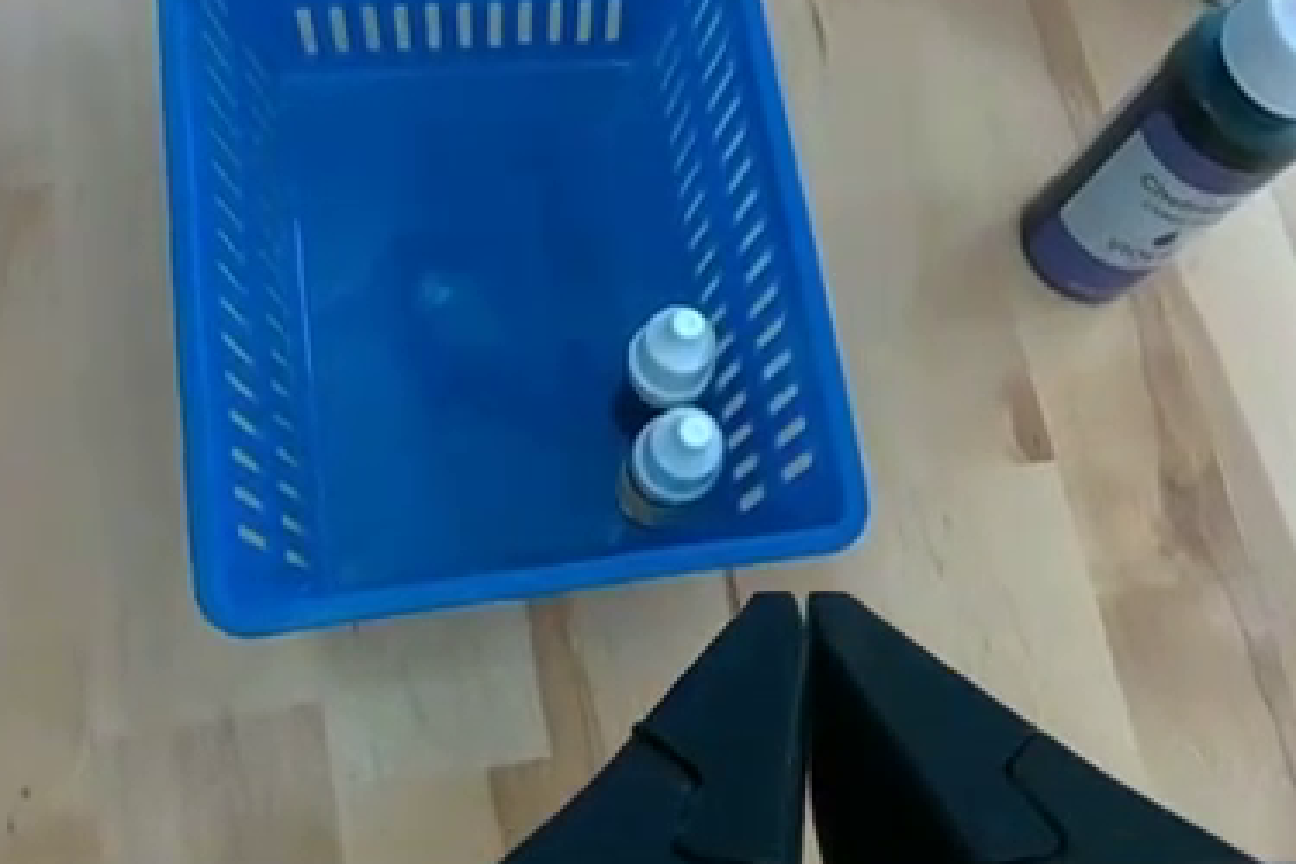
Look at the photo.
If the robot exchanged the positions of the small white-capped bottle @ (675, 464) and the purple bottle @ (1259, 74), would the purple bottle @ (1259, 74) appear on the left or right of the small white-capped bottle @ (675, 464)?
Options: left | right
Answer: left
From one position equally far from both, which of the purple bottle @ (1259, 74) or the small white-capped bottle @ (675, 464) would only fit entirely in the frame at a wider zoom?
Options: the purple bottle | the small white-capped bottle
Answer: the purple bottle
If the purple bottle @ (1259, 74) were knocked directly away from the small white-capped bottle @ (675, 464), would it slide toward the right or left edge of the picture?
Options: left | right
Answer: right
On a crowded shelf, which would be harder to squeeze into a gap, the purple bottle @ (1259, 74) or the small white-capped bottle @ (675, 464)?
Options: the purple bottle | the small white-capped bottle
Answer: the purple bottle
